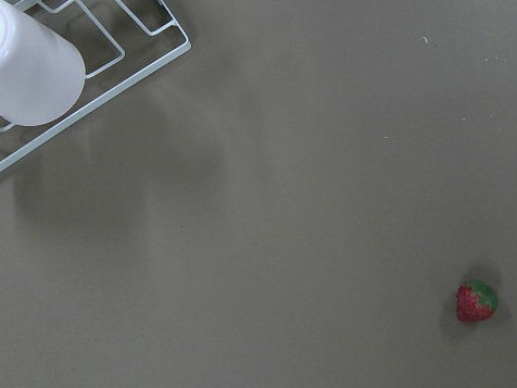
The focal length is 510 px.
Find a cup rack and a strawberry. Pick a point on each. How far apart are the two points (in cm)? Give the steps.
Cup rack: pixel (161, 42), depth ~ 48.5 cm
Strawberry: pixel (477, 300), depth ~ 40.1 cm
Offset in the image plane ~ 34.9 cm
Depth offset = 48.5 - 40.1 = 8.4 cm
Total distance = sqrt(offset in the image plane**2 + depth offset**2) = sqrt(34.9**2 + 8.4**2) = 35.9 cm
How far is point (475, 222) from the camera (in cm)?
44.3
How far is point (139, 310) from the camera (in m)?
0.427
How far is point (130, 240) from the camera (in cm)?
44.1
